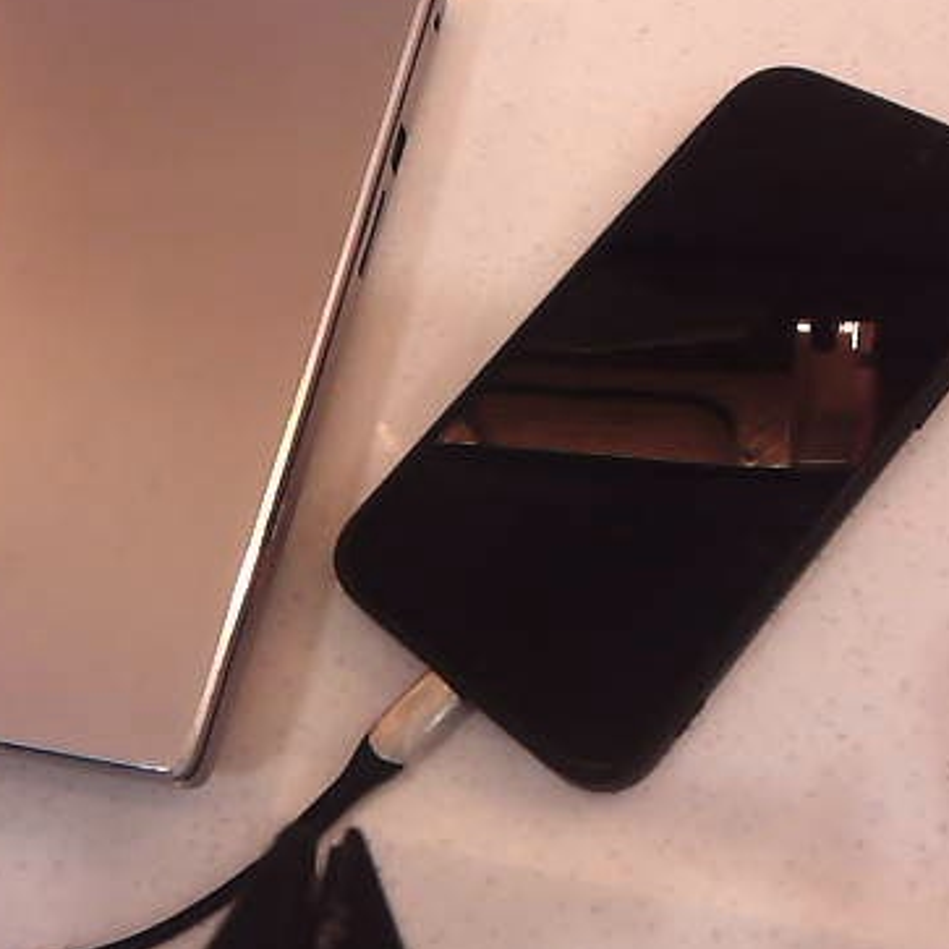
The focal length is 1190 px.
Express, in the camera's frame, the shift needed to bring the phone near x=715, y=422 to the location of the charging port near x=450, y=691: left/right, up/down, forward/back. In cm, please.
5.4 cm left, 5.3 cm down and 1.2 cm back
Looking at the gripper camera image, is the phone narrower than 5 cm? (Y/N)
N
